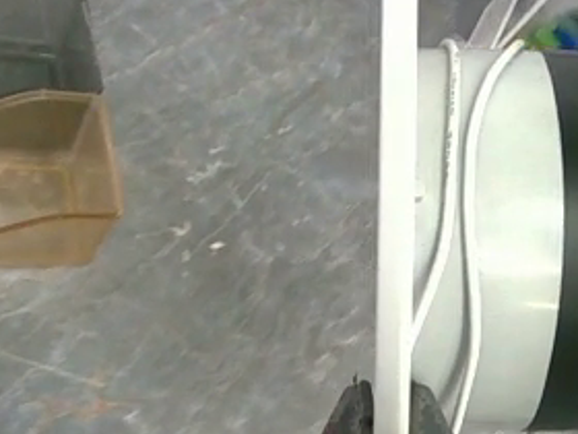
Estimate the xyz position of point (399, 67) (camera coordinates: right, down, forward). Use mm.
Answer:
(11, -15, 82)

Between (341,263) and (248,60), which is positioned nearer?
(341,263)

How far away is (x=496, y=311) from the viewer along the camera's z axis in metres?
0.136

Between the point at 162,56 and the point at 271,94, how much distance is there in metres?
0.083

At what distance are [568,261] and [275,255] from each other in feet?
1.412

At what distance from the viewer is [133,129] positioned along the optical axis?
0.565 meters

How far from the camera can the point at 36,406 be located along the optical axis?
0.448 m

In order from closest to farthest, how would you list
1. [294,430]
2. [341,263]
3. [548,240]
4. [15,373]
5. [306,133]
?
[548,240] → [15,373] → [294,430] → [341,263] → [306,133]

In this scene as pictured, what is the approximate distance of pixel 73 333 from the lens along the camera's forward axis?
0.477 m

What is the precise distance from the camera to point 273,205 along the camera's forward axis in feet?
1.901

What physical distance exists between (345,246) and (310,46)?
7.24 inches

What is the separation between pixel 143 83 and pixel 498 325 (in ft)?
1.587

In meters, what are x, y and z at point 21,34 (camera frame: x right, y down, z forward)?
(-0.160, -0.110, 0.531)

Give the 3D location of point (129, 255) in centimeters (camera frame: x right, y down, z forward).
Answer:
(-9.7, 2.5, 51.6)

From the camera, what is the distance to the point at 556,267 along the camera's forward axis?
5.25 inches

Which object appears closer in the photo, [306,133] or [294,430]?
[294,430]

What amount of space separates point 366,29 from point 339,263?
24.1 cm

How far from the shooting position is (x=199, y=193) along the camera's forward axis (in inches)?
22.05

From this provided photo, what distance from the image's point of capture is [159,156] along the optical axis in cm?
56.3

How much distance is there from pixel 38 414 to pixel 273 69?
1.057 ft

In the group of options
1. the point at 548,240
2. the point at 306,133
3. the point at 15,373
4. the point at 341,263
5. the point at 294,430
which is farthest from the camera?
the point at 306,133

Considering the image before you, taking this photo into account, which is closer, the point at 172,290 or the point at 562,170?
the point at 562,170

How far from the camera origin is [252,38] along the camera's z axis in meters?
0.653
